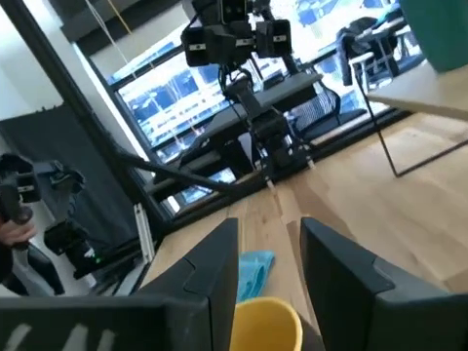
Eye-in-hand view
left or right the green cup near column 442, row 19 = right
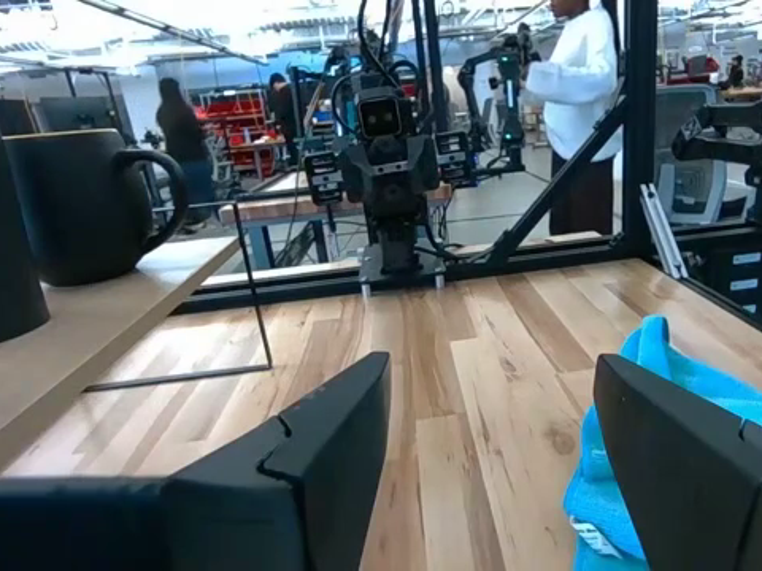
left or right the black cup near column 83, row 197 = left
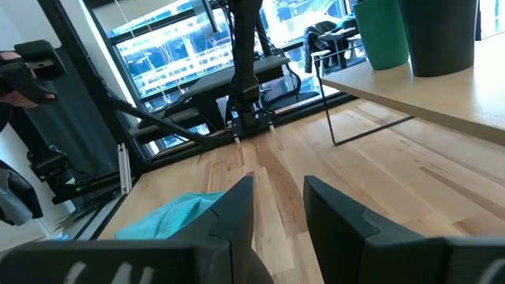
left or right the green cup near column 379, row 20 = right
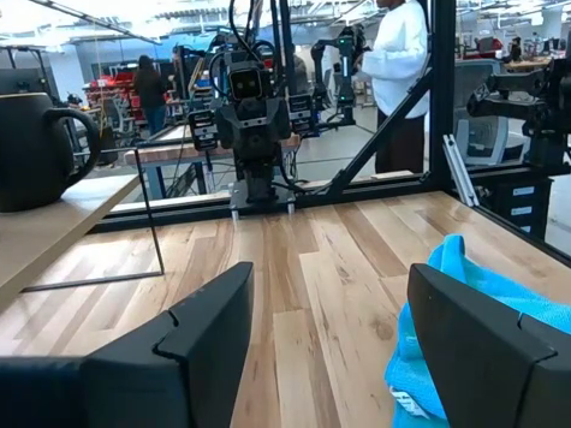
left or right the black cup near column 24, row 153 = left
